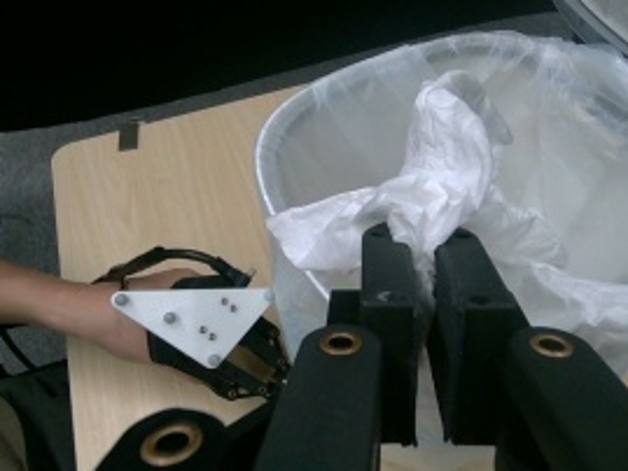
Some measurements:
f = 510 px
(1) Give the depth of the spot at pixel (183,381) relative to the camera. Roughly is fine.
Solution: 44 centimeters.
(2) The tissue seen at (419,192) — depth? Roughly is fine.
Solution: 12 centimeters.
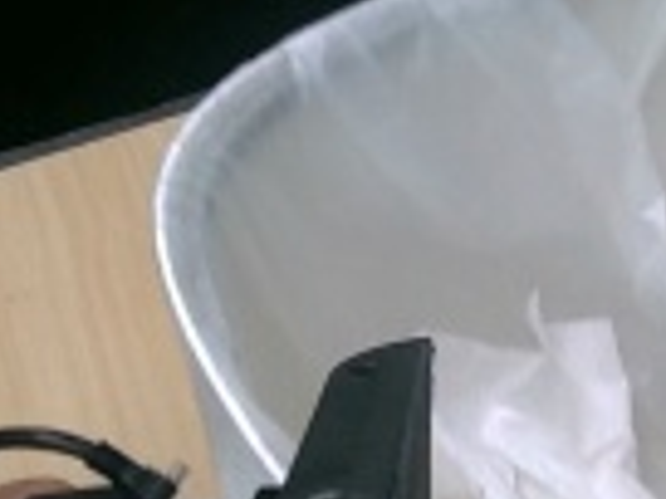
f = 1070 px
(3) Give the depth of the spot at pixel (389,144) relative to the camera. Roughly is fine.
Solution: 28 centimeters.
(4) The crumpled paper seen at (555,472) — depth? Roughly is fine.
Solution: 30 centimeters.
